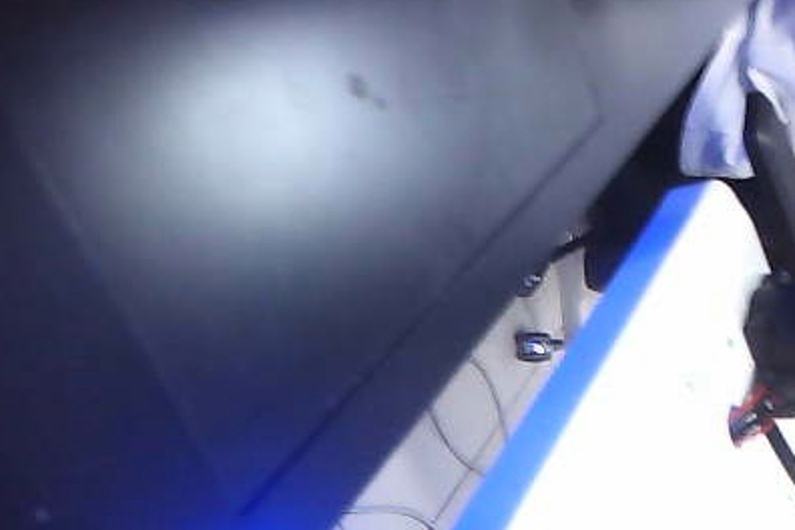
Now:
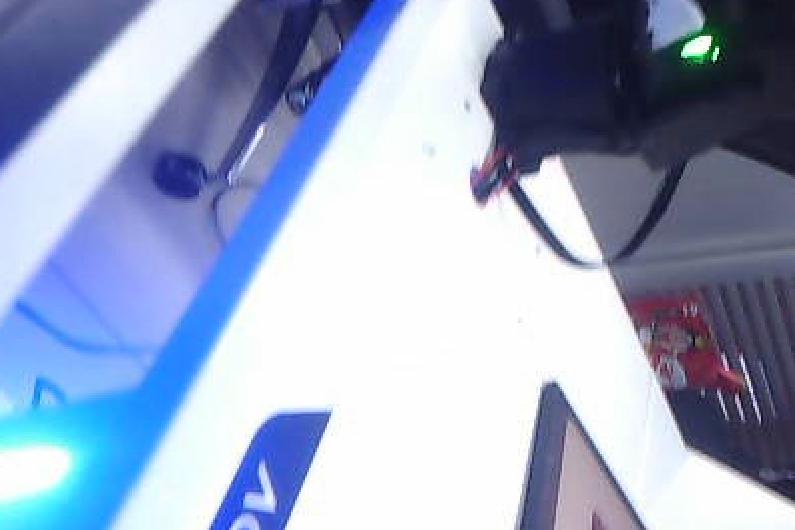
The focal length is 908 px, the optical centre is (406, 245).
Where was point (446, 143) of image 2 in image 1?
[706, 380]
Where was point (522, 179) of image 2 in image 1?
[781, 424]
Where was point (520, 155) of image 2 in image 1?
[780, 399]
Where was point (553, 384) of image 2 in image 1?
out of view
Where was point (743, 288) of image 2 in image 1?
out of view
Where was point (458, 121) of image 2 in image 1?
[720, 358]
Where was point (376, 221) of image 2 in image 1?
[637, 458]
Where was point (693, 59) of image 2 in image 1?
out of view
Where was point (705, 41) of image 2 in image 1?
out of view
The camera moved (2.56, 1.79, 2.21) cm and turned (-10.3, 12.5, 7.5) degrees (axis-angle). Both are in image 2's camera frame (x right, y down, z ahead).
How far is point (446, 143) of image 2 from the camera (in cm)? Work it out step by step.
In image 1: (706, 380)
Lens distortion: small
Corrected for the turn = (706, 380) rotated by (10.3, -12.5, -7.5) degrees = (500, 188)
Parallax in x = 500 − 446 = 54 px
Pixels from centre = 500 − 406 = 94 px
Depth = (focal length × move right − pixels from centre × move ahead) ÷ parallax = (908 × 2.56 − 94 × 2.21) ÷ 54 = (2324.48 − 207.74) ÷ 54 = 2116.74 ÷ 54 = 39.2 cm
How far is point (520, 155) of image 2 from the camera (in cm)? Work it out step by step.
In image 1: (780, 399)
Lens distortion: small
Corrected for the turn = (780, 399) rotated by (10.3, -12.5, -7.5) degrees = (567, 196)
Parallax in x = 567 − 520 = 47 px
Pixels from centre = 567 − 406 = 161 px
Depth = (focal length × move right − pixels from centre × move ahead) ÷ parallax = (908 × 2.56 − 161 × 2.21) ÷ 47 = (2324.48 − 355.81) ÷ 47 = 1968.67 ÷ 47 = 41.9 cm
